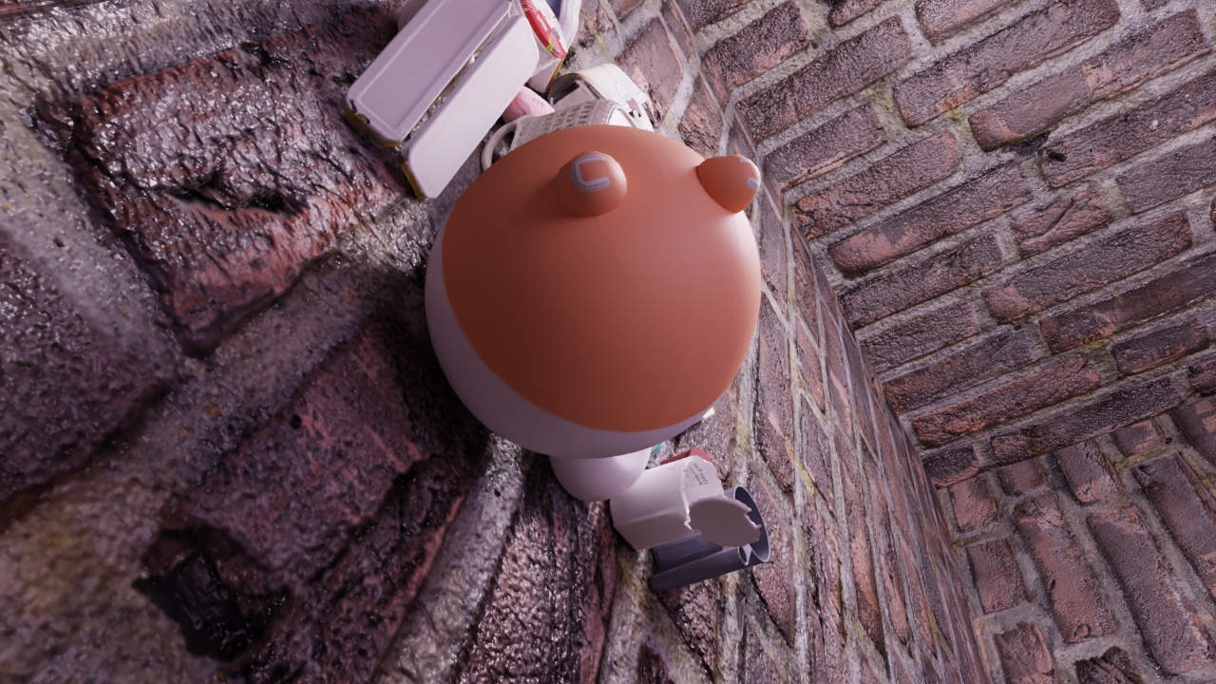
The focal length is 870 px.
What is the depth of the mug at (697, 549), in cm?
91.2
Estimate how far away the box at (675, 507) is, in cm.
84.4
